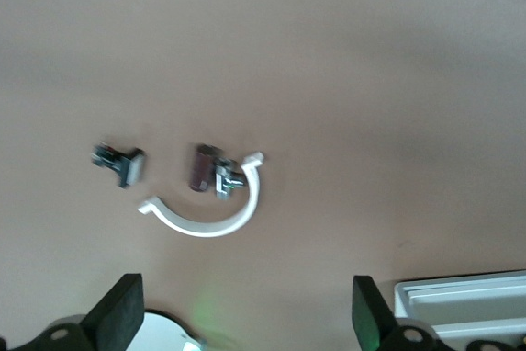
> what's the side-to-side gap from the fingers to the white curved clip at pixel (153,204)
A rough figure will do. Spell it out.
Sixteen centimetres to the left.
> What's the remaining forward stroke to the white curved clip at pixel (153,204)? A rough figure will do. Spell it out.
Thirty-five centimetres.
